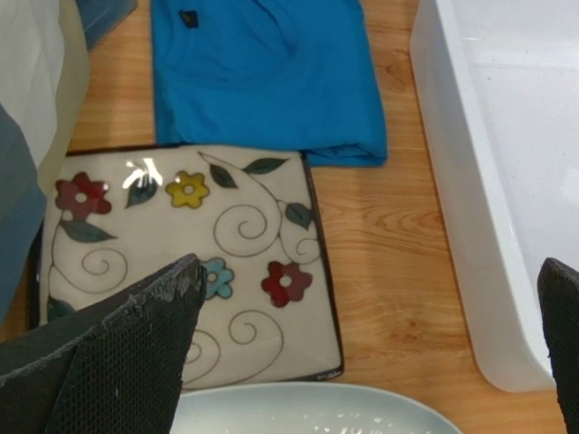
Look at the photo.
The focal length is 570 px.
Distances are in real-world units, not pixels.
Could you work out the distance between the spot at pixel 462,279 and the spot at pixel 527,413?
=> approximately 4.7 in
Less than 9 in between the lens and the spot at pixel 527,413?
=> no
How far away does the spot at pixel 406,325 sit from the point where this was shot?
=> approximately 18.4 in
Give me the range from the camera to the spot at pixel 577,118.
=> approximately 22.8 in
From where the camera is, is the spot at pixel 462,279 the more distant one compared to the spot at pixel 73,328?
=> yes
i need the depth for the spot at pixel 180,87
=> approximately 21.0 in
